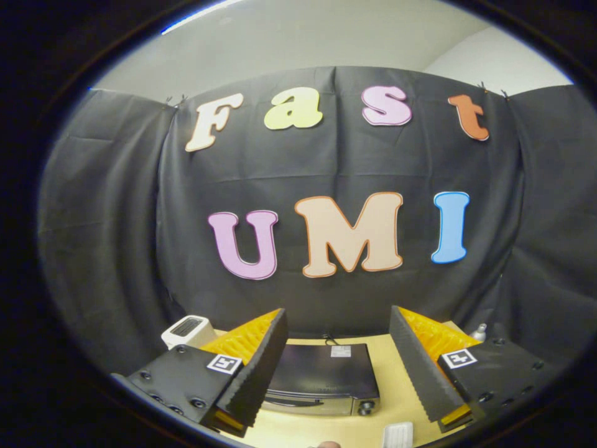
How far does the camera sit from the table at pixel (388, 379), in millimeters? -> Around 406 mm.
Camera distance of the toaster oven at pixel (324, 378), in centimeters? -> Around 31.5 cm.
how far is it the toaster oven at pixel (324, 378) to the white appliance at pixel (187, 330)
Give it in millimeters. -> Around 541 mm.
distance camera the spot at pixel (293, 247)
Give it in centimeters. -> Around 74.0 cm.
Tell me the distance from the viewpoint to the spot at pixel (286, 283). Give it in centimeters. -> Around 75.9 cm.
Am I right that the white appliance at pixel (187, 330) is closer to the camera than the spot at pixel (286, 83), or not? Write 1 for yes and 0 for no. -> 1
